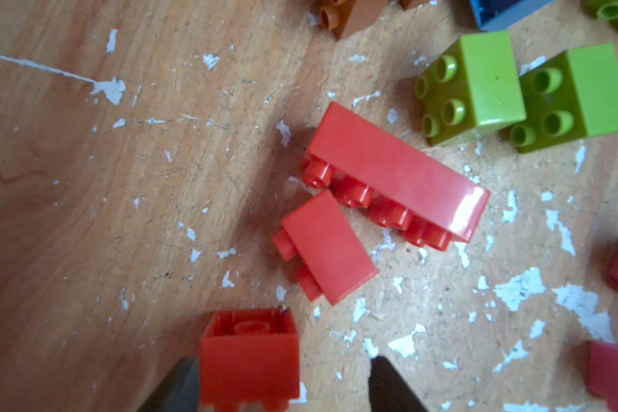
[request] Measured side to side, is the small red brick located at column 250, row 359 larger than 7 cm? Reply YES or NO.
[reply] NO
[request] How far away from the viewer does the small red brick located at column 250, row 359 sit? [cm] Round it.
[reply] Depth: 10 cm.
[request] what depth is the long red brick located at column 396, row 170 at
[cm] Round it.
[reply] Its depth is about 11 cm.
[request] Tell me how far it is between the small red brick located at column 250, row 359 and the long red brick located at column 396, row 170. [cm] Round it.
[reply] My estimate is 8 cm.
